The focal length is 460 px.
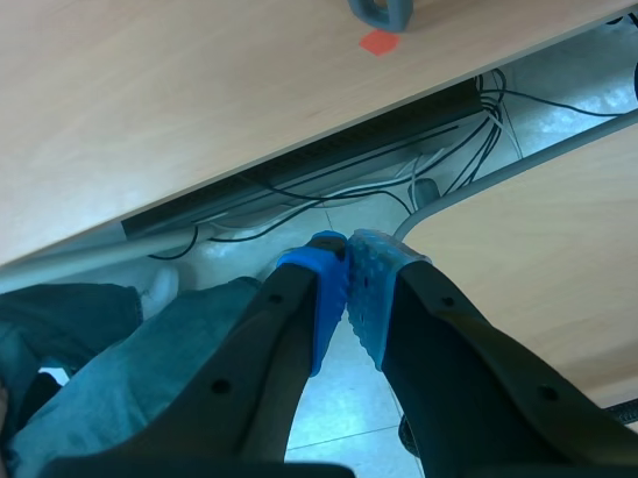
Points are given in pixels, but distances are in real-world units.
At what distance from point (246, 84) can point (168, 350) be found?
1.593 feet

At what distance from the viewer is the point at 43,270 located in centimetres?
59.1

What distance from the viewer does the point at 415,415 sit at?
0.101m

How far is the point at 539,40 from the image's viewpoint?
32.3 cm

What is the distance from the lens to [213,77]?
0.374 m

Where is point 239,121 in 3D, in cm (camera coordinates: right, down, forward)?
(-6.6, -9.7, 37.5)

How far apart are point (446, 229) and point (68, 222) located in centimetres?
33.6

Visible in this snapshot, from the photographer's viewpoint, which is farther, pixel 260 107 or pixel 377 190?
pixel 377 190

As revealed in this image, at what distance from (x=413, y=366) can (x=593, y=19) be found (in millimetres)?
326

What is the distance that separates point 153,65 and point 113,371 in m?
0.464

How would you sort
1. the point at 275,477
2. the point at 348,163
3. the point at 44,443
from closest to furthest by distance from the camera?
the point at 275,477 < the point at 348,163 < the point at 44,443

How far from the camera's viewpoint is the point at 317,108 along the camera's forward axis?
14.19 inches

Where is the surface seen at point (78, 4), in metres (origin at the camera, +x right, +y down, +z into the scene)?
(-0.210, -0.206, 0.388)

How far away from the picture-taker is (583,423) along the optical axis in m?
0.063

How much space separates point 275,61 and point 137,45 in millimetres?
124

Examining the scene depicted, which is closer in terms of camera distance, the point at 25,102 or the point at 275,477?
the point at 275,477

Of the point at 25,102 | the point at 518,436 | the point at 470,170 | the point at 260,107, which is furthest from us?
the point at 470,170

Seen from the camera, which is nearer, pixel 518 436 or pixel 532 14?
pixel 518 436

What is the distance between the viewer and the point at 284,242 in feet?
3.678

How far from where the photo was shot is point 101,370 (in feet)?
2.169

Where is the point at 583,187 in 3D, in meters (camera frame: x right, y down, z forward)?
(0.183, -0.036, 0.320)

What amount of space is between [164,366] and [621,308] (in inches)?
23.39

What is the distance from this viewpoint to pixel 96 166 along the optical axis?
40.4 cm
